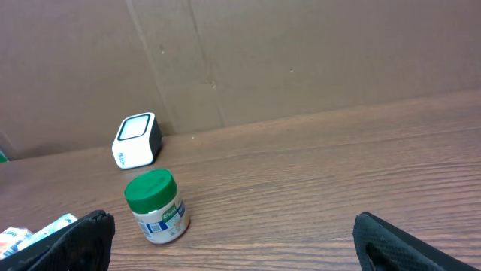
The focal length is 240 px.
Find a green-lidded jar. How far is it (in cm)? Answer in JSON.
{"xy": [152, 195], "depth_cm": 30.2}
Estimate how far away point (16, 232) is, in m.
0.395
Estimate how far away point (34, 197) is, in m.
0.547
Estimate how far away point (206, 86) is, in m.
0.616
